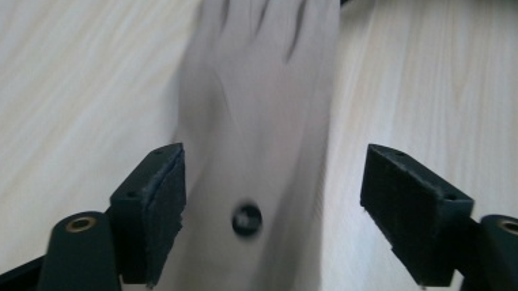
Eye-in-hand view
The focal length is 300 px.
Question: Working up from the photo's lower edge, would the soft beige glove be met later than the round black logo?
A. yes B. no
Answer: A. yes

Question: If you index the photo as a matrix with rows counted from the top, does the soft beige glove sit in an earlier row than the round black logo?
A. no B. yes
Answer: B. yes

